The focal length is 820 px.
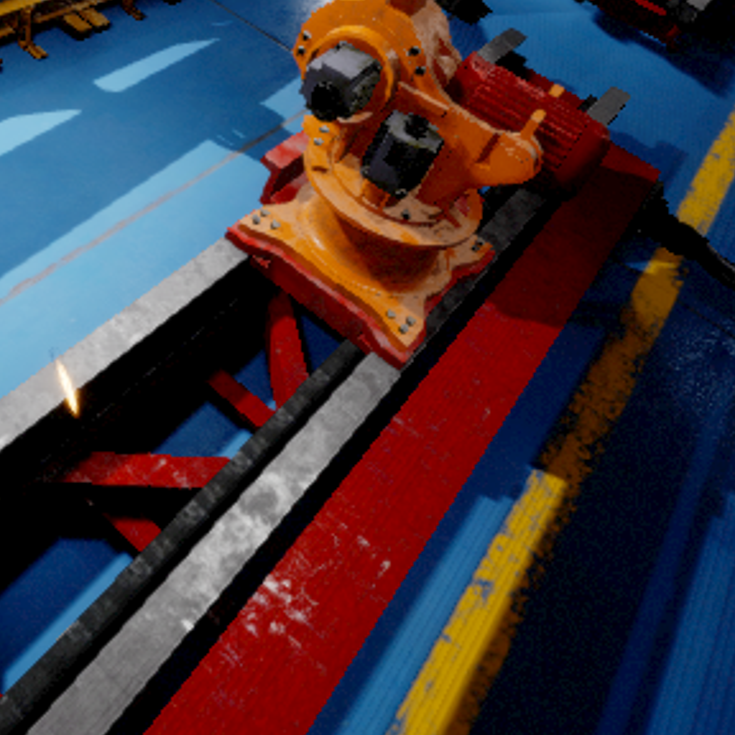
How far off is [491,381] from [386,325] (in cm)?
40

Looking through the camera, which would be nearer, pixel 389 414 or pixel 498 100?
pixel 498 100

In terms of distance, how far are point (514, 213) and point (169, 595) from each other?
2.43 metres

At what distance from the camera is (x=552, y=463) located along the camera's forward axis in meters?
3.58

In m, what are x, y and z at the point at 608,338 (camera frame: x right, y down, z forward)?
(1.09, -0.18, 4.22)

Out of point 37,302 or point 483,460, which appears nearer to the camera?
point 37,302

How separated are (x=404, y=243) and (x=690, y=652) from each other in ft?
5.65

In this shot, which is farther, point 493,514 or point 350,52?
point 493,514

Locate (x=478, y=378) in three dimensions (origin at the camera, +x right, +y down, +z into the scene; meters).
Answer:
(0.33, 0.01, 2.80)

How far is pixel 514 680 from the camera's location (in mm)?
2946

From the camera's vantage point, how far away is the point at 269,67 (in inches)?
180

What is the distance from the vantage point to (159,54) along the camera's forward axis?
4.24 m

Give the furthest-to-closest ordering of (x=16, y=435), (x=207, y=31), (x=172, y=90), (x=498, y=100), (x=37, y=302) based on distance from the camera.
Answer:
1. (x=207, y=31)
2. (x=172, y=90)
3. (x=37, y=302)
4. (x=498, y=100)
5. (x=16, y=435)

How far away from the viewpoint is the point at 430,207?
295 cm

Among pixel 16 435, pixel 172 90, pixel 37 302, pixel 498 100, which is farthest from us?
pixel 172 90

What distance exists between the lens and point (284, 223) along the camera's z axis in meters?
3.07

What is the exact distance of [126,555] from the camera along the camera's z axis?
8.50 feet

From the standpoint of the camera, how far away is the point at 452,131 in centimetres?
276

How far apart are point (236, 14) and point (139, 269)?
237 cm

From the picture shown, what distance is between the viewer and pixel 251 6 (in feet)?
16.2

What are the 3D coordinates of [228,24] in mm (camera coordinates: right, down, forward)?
(-835, -2108, 4699)

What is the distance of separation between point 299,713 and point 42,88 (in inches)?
123

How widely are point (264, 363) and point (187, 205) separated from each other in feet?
2.95
